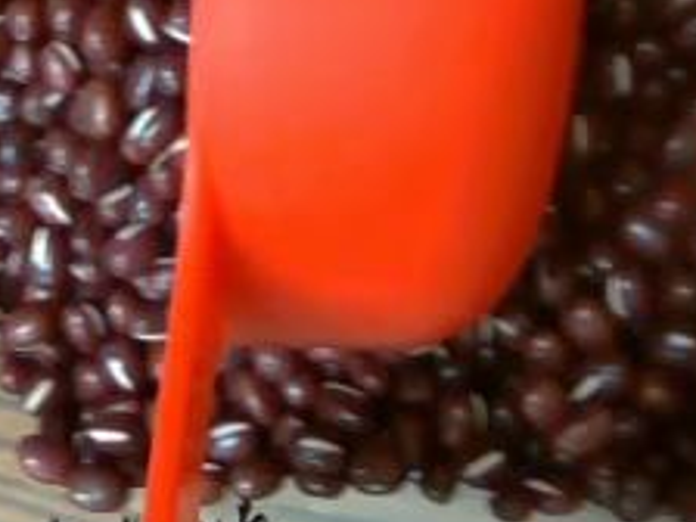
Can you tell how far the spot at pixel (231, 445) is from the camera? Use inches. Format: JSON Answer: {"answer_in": 5.0}
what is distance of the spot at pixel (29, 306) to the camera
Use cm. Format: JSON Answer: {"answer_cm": 12.9}
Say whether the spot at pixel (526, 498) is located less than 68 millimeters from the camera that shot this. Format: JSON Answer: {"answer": false}
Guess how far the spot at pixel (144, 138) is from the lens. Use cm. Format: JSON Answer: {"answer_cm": 12.0}
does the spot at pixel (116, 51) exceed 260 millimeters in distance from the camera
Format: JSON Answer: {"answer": false}
